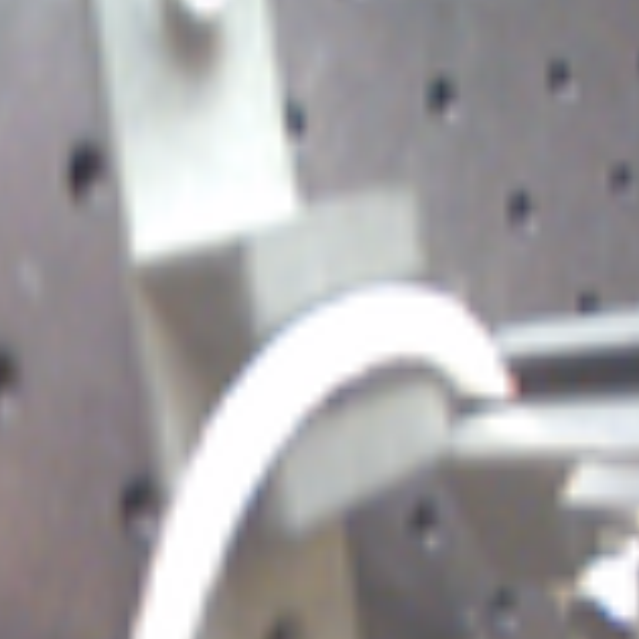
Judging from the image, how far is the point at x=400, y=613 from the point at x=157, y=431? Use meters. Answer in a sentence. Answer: The 3D distance between the point at x=400, y=613 and the point at x=157, y=431 comes to 0.052 m.
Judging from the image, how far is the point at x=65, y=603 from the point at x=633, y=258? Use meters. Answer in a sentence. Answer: The 3D distance between the point at x=65, y=603 and the point at x=633, y=258 comes to 0.135 m.
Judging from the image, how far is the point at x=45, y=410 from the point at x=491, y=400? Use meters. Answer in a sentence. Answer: The 3D distance between the point at x=45, y=410 and the point at x=491, y=400 comes to 0.055 m.
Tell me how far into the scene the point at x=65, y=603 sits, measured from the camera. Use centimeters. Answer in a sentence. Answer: Measured from the camera, the point at x=65, y=603 is 13.1 cm away.
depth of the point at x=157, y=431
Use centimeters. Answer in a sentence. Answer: From the lens, the point at x=157, y=431 is about 13.9 cm away.
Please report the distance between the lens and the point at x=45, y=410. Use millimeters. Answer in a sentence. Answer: Along the camera's viewing axis, the point at x=45, y=410 is 131 mm out.
